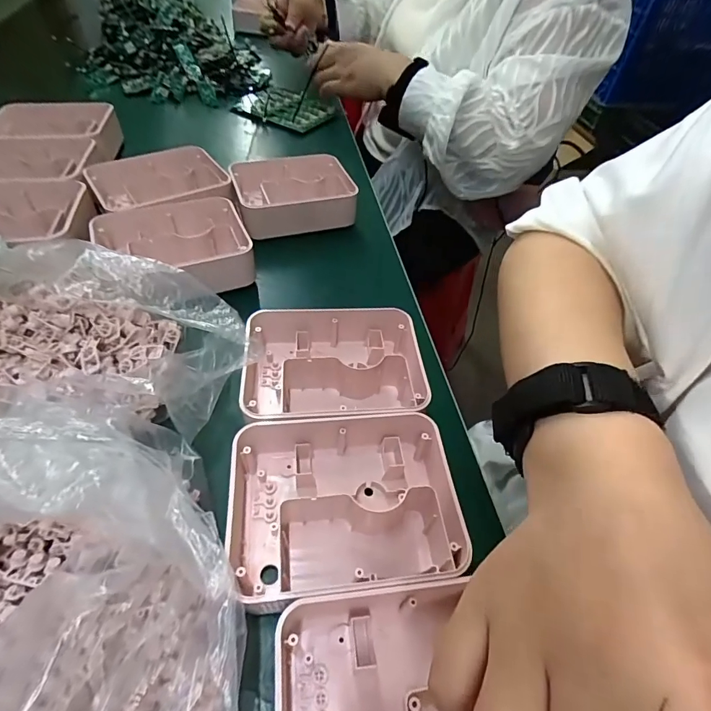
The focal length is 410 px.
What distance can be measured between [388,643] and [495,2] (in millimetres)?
723

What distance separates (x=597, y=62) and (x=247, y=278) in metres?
0.53

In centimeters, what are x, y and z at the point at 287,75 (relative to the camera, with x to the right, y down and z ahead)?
(-14.8, -60.3, 88.7)

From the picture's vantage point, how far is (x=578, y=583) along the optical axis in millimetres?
112

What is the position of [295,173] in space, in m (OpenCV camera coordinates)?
(-0.070, -0.214, 0.484)

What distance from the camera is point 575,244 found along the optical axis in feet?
0.79

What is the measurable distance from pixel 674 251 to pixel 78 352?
363 millimetres

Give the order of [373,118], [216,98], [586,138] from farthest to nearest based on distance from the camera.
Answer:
[586,138] > [373,118] > [216,98]

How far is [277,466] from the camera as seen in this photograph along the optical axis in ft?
0.91

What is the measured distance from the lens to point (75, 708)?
16.5cm

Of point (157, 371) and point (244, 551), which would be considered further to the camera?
point (157, 371)

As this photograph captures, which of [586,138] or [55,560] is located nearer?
[55,560]

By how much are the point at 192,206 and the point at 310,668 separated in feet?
1.26

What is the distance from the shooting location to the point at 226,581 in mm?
187

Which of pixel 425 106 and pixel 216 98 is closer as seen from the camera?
pixel 425 106

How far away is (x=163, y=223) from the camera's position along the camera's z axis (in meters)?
0.40

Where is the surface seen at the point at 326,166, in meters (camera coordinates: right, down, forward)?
(-0.035, -0.225, 0.489)

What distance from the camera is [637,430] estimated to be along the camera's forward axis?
0.528ft

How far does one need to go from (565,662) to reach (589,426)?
0.298ft

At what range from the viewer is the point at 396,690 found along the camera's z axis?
0.669ft

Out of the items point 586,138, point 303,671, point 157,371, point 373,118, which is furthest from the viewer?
point 586,138

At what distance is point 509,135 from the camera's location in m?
0.55

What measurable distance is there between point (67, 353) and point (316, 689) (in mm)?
258
